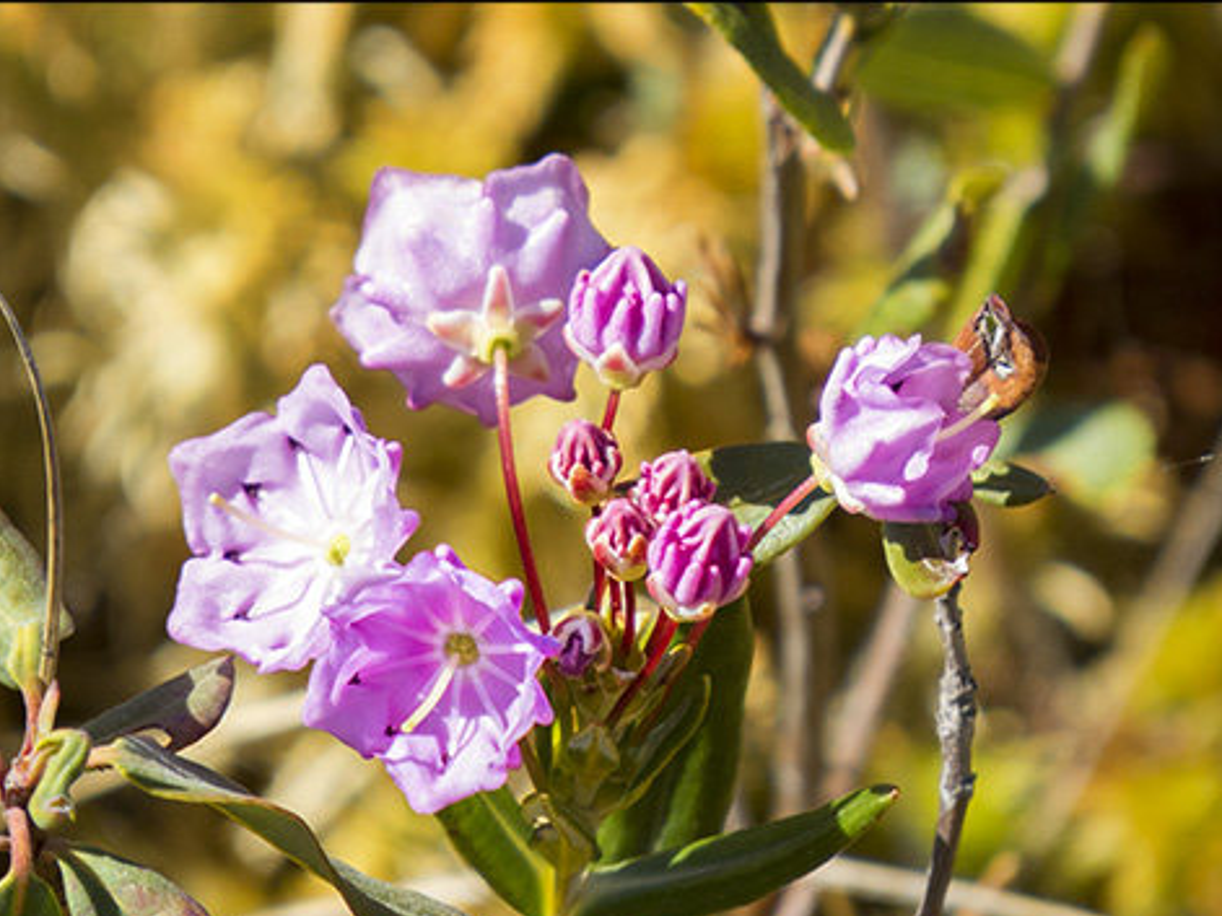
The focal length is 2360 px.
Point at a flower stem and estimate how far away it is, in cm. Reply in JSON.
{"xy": [515, 491], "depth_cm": 12.5}
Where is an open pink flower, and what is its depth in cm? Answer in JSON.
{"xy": [284, 525], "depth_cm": 13.3}
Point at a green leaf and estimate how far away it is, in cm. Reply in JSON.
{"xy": [675, 826], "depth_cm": 14.5}
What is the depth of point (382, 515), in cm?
12.2
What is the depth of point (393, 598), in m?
0.120
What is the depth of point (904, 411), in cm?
11.8
